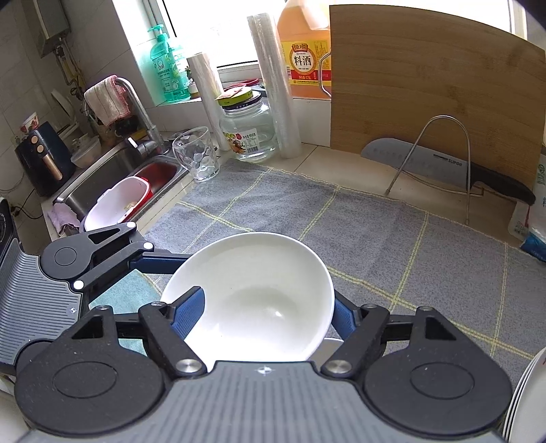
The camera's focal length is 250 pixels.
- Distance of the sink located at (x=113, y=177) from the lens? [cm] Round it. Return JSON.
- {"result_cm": 92}
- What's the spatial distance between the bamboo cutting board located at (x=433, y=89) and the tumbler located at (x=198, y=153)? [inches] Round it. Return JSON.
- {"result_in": 17}
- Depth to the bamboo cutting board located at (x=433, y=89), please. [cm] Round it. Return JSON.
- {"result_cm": 25}
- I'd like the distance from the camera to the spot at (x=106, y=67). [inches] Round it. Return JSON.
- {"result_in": 29}
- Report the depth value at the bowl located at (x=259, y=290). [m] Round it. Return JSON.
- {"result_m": 0.16}
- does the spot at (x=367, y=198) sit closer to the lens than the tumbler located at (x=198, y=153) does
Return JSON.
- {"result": true}
